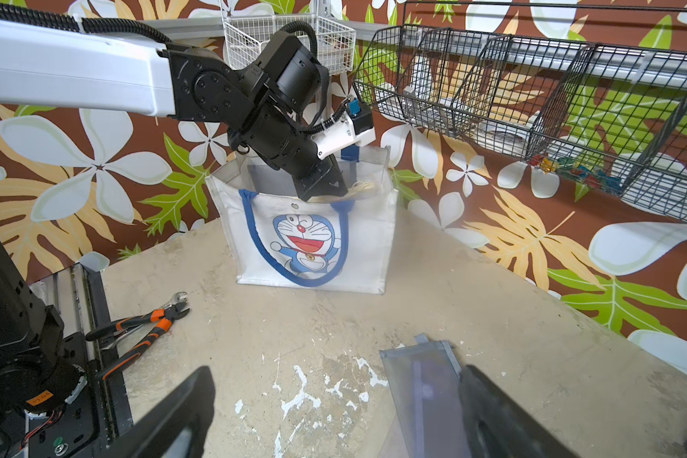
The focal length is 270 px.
### Is the white canvas bag at (310, 243) positioned less than 17 cm from the arm's fingertips? True or false?
False

